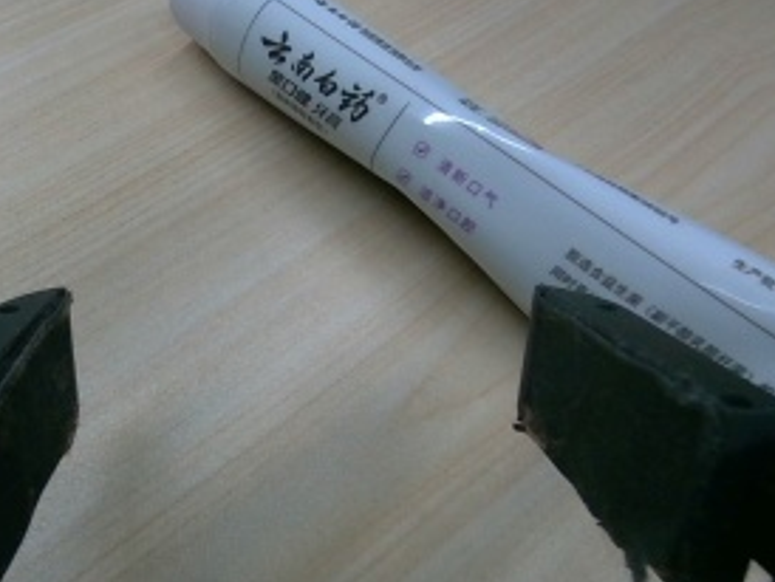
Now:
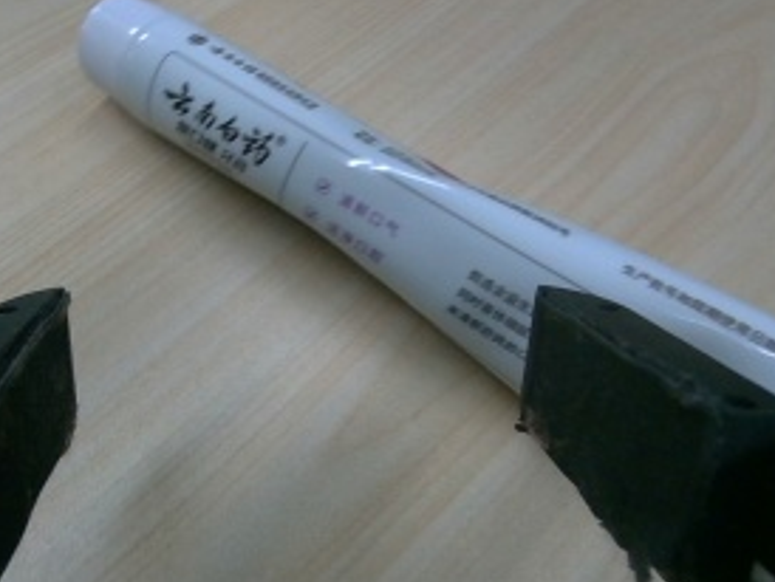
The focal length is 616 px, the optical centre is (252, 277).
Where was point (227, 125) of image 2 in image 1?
[326, 78]
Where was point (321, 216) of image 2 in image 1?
[414, 180]
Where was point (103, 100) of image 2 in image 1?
[187, 44]
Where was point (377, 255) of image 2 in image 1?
[469, 225]
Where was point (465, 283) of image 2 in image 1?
[560, 262]
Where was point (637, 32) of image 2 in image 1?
[735, 40]
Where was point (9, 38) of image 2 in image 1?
out of view
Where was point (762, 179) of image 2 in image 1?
out of view
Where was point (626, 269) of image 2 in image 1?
[737, 263]
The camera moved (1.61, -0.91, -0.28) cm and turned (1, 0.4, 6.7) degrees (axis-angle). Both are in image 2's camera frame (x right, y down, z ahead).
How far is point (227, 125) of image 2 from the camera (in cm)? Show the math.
In image 1: (326, 78)
Lens distortion: small
Without the rotation = (326, 78) rotated by (-1, -0.4, -6.7) degrees = (298, 83)
Disparity in x = 298 - 227 = 71 px
Pixels from centre = 298 - 252 = 46 px
Depth = (focal length × move right - pixels from centre × move ahead) / disparity = (616 × 1.61 - 46 × (-0.28)) / 71 = (991.76 - (-12.88)) / 71 = 1004.64 / 71 = 14.1 cm
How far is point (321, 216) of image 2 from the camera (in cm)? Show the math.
In image 1: (414, 180)
Lens distortion: small
Without the rotation = (414, 180) rotated by (-1, -0.4, -6.7) degrees = (397, 173)
Disparity in x = 397 - 321 = 76 px
Pixels from centre = 397 - 252 = 145 px
Depth = (focal length × move right - pixels from centre × move ahead) / disparity = (616 × 1.61 - 145 × (-0.28)) / 76 = (991.76 - (-40.6)) / 76 = 1032.36 / 76 = 13.6 cm
